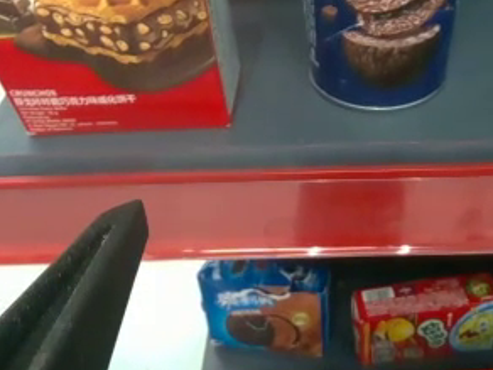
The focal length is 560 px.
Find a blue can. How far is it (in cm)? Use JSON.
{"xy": [387, 22], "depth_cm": 22.7}
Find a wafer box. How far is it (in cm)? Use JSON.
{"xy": [107, 31], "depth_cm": 22.2}
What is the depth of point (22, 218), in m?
0.25
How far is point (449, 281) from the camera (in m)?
0.57
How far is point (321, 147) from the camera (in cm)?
24.2
